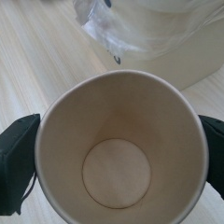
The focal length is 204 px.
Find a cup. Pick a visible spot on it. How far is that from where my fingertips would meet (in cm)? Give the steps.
Where the fingertips would meet: pixel (113, 123), depth: about 11.2 cm
Cup: pixel (120, 154), depth: about 15.2 cm
Forward = object depth - fingertip depth = 15.2 - 11.2 = 4.0 cm
Right of the fingertips: about 0.8 cm
Down from the fingertips: about 2.5 cm
Distance = sqrt(forward^2 + right^2 + down^2) = sqrt(4.0^2 + 0.8^2 + 2.5^2) = 4.8 cm
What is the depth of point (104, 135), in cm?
15.1
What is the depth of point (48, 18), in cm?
32.4
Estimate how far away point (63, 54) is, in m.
0.286
